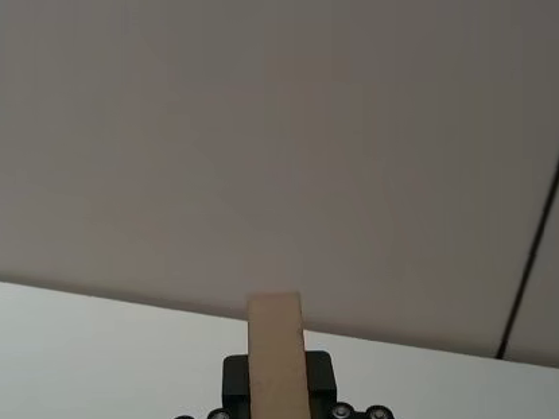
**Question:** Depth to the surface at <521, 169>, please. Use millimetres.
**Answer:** Approx. 314 millimetres.

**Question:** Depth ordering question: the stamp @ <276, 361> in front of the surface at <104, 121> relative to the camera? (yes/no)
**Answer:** Yes.

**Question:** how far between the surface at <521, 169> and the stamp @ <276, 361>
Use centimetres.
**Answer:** Approx. 21.9 centimetres.

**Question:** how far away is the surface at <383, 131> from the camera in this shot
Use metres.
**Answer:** Approx. 0.321 metres.

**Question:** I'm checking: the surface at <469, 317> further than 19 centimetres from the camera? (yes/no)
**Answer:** Yes.

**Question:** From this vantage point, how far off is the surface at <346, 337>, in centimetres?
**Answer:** Approx. 40.7 centimetres.

